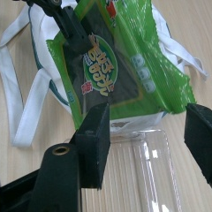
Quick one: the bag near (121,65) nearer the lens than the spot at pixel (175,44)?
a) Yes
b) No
a
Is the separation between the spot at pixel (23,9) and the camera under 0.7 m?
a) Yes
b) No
a
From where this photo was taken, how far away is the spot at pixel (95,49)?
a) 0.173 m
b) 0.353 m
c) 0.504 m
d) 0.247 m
a
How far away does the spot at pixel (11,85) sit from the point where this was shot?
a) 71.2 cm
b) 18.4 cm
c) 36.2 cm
c
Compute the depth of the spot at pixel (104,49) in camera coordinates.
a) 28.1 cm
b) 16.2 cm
b
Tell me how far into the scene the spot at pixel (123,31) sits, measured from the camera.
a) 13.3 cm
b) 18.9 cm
a
